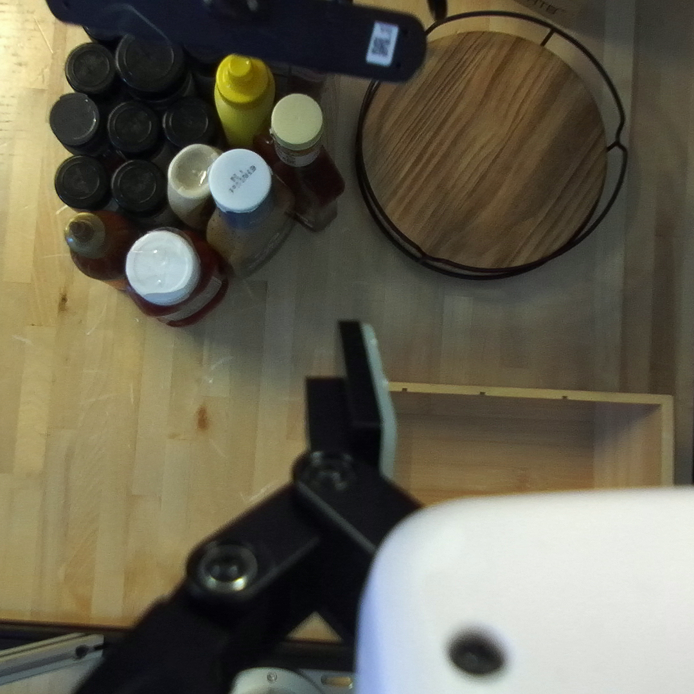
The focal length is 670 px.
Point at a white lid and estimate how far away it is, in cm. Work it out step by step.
Position in the image: (161, 261)
Opposite edges: (136, 241), (189, 294)
Apparent size = √((189 - 136)² + (294 - 241)²) = 75 px
Real size ≈ 5.5 cm
Distance from the camera = focal length · real size / apparent size = 670 · 5.5 / 75 = 49.1 cm
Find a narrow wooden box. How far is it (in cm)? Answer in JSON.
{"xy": [491, 439], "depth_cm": 62.7}
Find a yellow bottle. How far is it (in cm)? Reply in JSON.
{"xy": [243, 76], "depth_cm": 49.8}
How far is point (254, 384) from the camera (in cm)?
63.9
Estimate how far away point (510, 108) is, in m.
0.627
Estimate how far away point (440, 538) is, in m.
0.088
